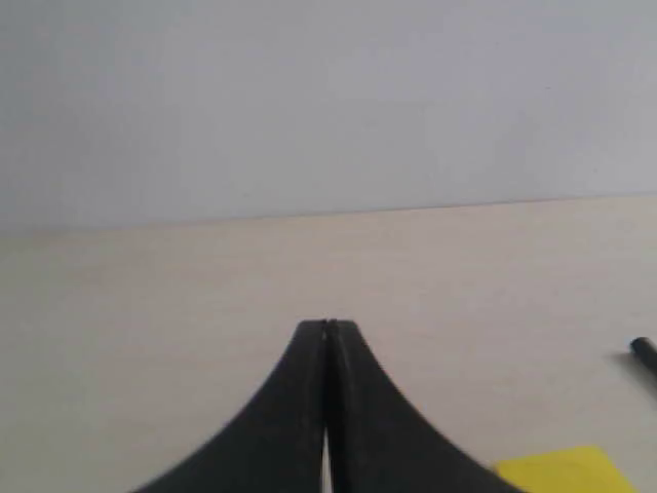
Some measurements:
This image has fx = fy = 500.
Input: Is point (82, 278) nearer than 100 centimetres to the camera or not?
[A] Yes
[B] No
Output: A
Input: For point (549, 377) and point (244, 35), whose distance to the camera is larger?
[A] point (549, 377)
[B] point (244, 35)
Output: B
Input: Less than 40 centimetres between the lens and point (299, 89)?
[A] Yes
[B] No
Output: B
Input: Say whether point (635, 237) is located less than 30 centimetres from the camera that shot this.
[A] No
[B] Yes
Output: A
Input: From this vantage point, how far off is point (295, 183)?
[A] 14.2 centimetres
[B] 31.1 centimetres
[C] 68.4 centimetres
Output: C
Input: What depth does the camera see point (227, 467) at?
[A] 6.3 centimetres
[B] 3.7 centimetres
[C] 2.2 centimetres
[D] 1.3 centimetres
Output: A
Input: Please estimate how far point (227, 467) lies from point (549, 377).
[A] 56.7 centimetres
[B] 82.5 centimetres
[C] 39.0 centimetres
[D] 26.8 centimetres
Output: C
